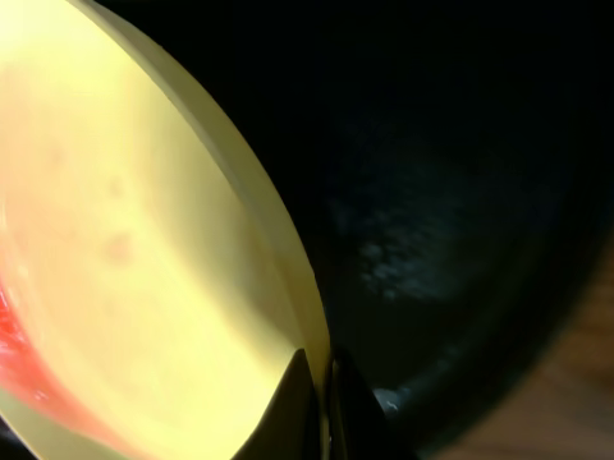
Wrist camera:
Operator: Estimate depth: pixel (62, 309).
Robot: About 0.132 m
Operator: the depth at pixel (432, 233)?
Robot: About 0.173 m
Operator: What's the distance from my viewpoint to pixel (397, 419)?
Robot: About 0.194 m
